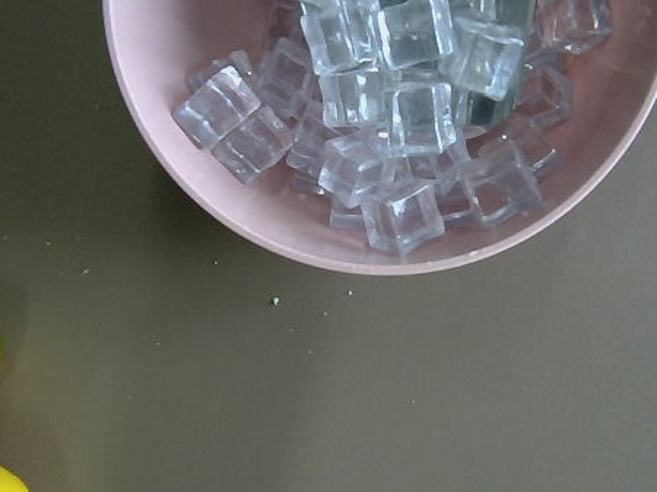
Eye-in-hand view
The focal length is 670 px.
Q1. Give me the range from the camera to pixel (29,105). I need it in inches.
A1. I'd say 13.9 inches.

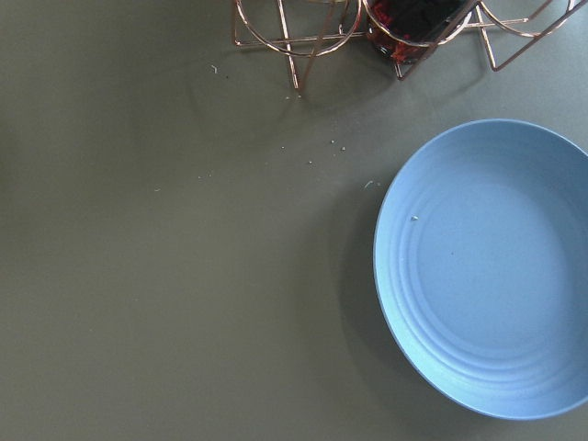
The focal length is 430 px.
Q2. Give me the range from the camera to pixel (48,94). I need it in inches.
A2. I'd say 12.5 inches.

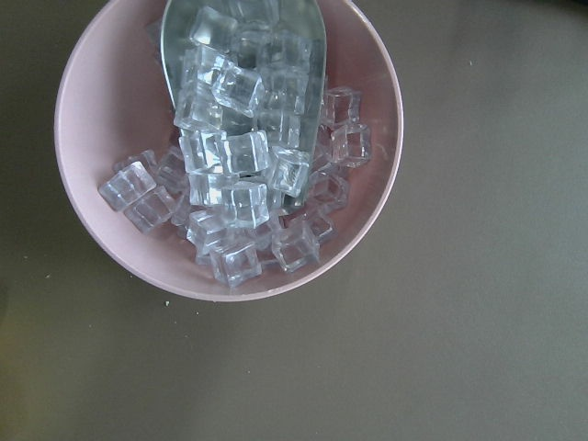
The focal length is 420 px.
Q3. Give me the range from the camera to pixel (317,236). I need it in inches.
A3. I'd say 10.8 inches.

